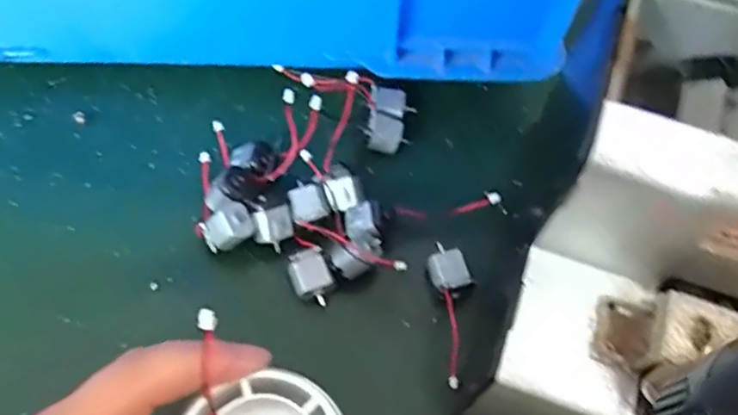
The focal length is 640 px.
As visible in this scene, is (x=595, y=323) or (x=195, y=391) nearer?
(x=195, y=391)

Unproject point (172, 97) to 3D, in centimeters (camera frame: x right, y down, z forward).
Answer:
(-11.0, -6.1, 35.9)

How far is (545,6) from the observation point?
31.4 cm

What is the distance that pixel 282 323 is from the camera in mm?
343

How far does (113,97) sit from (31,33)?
5.0cm

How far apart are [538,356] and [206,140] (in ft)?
0.689

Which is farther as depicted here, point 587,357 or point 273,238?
point 273,238

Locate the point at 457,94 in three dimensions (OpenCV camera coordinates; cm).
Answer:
(4.9, -6.3, 35.7)

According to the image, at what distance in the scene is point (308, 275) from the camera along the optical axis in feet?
1.003

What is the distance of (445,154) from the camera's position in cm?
35.9

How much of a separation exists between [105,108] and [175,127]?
0.128 ft

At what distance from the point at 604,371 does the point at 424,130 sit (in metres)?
0.176

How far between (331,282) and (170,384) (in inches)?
4.60

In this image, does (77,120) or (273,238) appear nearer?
(273,238)

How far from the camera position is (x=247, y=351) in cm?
21.5

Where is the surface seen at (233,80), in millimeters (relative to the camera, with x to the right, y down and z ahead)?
(-75, -70, 354)

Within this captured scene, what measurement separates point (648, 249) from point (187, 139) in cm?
23.8

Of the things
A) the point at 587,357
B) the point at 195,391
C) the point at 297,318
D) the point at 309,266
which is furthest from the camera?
the point at 297,318

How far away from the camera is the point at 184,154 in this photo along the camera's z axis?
349 mm

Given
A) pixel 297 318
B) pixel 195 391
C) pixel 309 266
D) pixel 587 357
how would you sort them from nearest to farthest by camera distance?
1. pixel 195 391
2. pixel 587 357
3. pixel 309 266
4. pixel 297 318

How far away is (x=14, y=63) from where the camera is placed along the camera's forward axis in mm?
340

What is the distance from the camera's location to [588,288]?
9.50 inches

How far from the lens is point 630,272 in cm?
24.2
